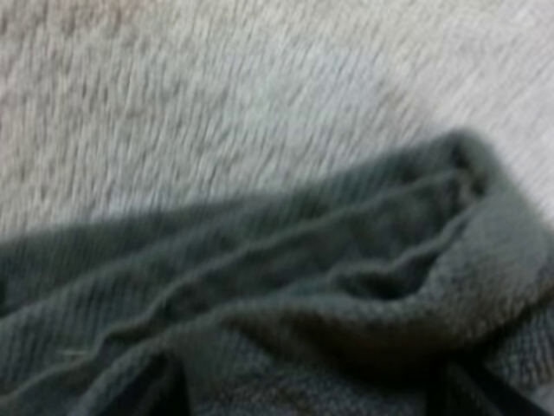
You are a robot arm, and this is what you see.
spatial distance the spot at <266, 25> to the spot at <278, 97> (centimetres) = 1.6
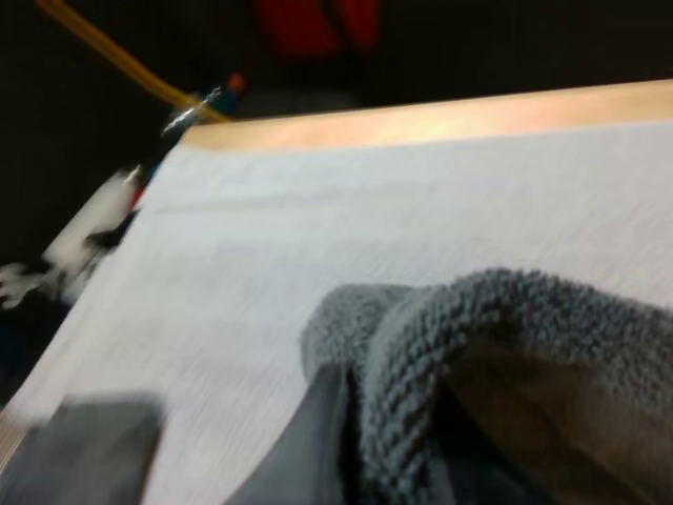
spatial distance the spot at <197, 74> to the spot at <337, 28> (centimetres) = 25.2
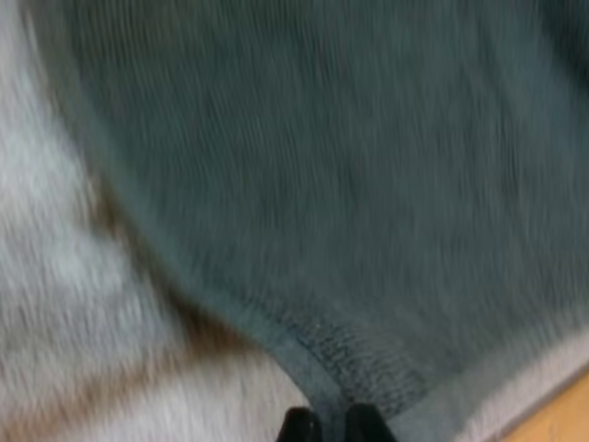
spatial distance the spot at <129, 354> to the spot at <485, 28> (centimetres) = 12.6
